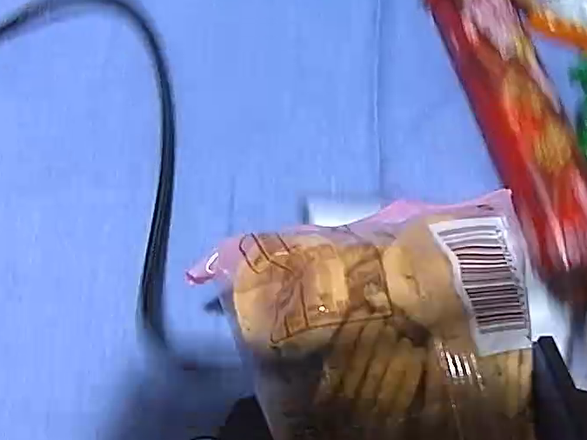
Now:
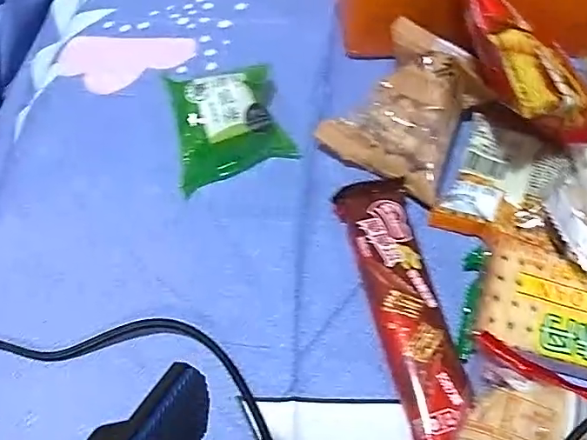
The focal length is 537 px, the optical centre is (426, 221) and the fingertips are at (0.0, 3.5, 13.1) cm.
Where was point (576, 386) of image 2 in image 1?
out of view
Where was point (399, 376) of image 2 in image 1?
[516, 181]
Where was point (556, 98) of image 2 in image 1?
out of view
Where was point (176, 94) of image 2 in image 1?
out of view
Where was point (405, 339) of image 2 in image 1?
[527, 139]
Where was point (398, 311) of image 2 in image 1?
[520, 105]
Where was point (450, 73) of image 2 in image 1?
out of view
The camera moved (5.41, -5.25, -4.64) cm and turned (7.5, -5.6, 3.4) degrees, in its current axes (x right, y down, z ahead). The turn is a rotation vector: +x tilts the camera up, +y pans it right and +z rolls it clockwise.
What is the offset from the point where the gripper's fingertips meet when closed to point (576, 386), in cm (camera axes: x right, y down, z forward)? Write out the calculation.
Same point in image 1: out of view, so can't triangulate
Depth ≈ 20.3 cm
Right of the camera ≈ 6.1 cm
Down from the camera ≈ 6.7 cm
From the fingertips = (right, down, depth) - fingertips = (6.1, 6.7, 20.3) - (0.0, 3.5, 13.1) = (6.1, 3.2, 7.2) cm
Is that point where the fingertips would close? no
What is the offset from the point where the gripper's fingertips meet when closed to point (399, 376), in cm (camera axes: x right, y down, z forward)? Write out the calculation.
Same point in image 1: (516, 181)
Lens distortion: small
Without the rotation = (516, 181) rotated by (-7.5, 5.6, -3.4) degrees = (570, 244)
Shift in x = 570 - 399 = 171 px
Pixels from centre = 570 - 426 = 144 px
Depth = (focal length · move right - pixels from centre · move ahead) / shift = (537 · 5.41 - 144 · (-4.64)) / 171 = (2905.17 - (-668.16)) / 171 = 3573.33 / 171 = 20.9 cm
Right of the camera ≈ -1.1 cm
Down from the camera ≈ 6.2 cm
From the fingertips = (right, down, depth) - fingertips = (-1.1, 6.2, 20.9) - (0.0, 3.5, 13.1) = (-1.1, 2.7, 7.8) cm
Is that point where the fingertips would close? no
